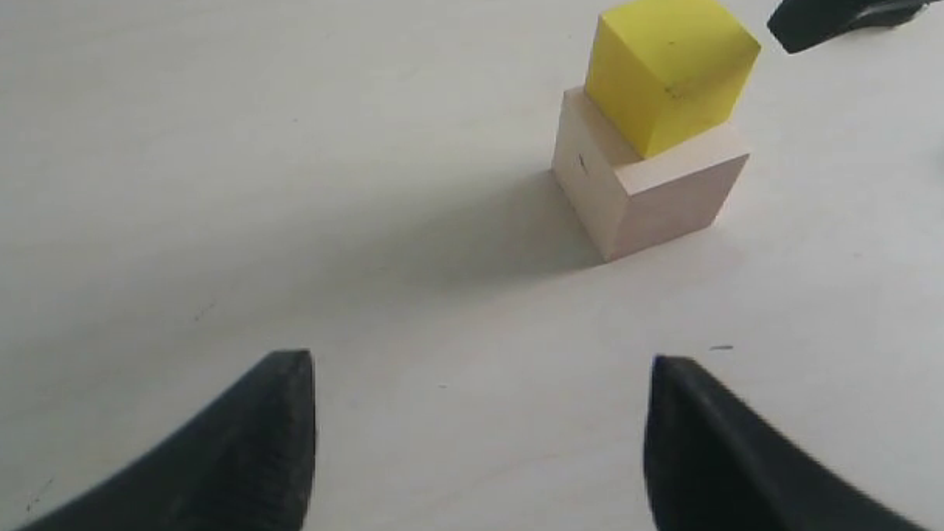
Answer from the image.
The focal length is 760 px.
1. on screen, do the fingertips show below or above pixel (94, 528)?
above
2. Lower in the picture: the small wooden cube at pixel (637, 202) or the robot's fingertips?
the robot's fingertips
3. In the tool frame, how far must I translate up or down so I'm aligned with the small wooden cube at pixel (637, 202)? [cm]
down: 7.4 centimeters
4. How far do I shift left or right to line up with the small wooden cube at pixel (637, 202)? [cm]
right: 8.5 centimeters
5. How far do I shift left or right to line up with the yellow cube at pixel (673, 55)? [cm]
right: 9.4 centimeters
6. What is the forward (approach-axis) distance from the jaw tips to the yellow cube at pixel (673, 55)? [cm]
28.4 centimeters
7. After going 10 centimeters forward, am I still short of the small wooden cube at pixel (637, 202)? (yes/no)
yes
